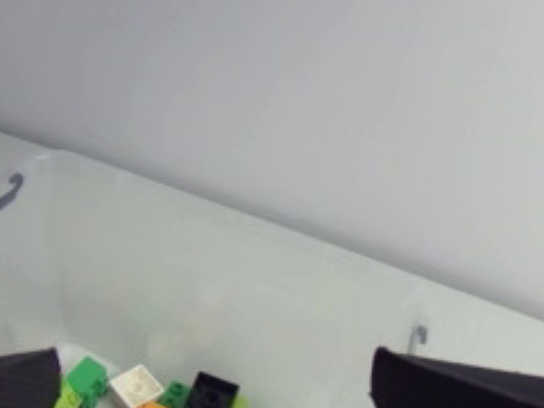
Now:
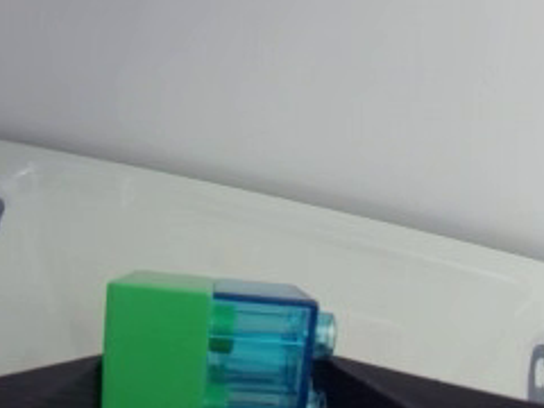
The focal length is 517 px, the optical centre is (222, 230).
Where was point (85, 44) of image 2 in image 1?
[90, 57]
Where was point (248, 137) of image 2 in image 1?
[220, 156]
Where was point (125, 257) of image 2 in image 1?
[107, 243]
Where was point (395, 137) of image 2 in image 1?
[346, 170]
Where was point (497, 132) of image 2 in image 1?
[434, 174]
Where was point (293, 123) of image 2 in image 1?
[260, 148]
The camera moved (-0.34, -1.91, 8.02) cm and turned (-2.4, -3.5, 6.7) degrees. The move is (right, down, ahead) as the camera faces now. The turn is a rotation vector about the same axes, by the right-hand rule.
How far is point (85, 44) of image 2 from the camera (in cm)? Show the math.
Match in image 1: (90, 57)
Lens distortion: too large to triangulate
Depth by eye: about 51.3 cm
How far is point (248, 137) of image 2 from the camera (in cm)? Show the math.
Match in image 1: (220, 156)
Lens distortion: small
Corrected for the turn = (220, 156) rotated by (2.4, 3.5, -6.7) degrees = (242, 133)
Parallax in x = 242 - 248 = -6 px, too small to triangulate
Depth by eye: about 52.0 cm
